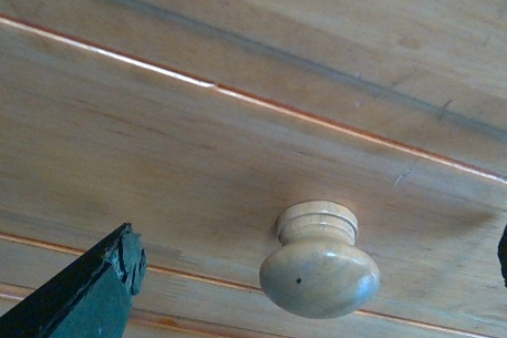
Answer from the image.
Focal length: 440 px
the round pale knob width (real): 0.02 metres
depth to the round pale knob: 0.09 metres
